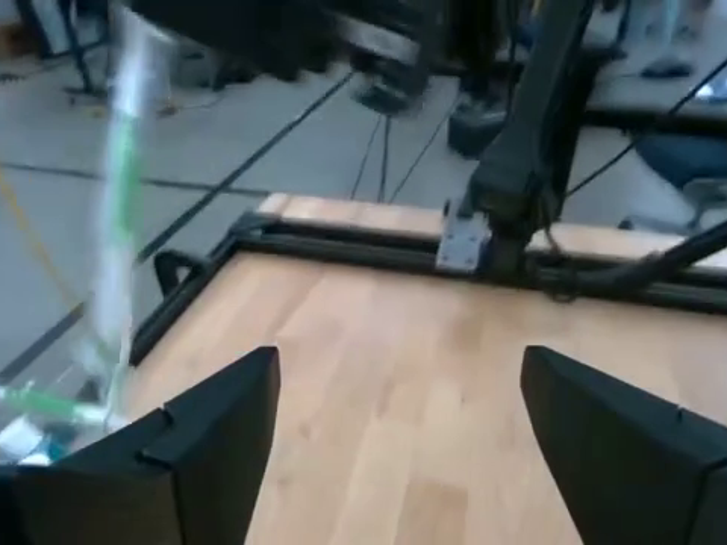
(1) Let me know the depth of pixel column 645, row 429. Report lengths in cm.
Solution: 6.8 centimetres
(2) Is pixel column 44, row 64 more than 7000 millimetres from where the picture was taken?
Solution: nope
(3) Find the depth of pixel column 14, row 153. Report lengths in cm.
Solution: 322.5 centimetres
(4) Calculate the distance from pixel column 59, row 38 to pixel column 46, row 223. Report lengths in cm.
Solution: 284.6 centimetres
